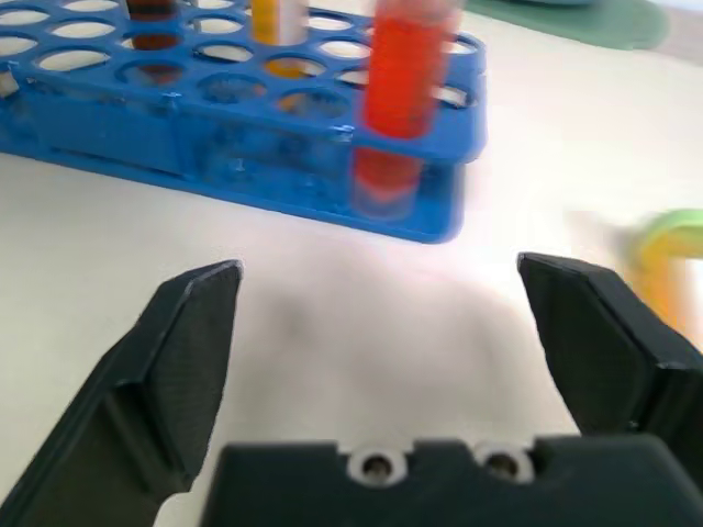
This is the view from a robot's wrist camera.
Prompt: Can you tell if the spot at (459, 391) is more than 6 cm away from the camera? Reply YES or NO.
Response: YES

Prompt: How far off is the spot at (361, 132) from the spot at (202, 154)? Report lengths in centimeters.
Response: 8

Prompt: Can you tell me whether the spot at (580, 279) or the spot at (369, 231) is closer to the camera?
Response: spot at (580, 279)

Prompt: Please verify whether the lens is less than 30 cm from the spot at (219, 53). Reply YES or NO.
Response: YES

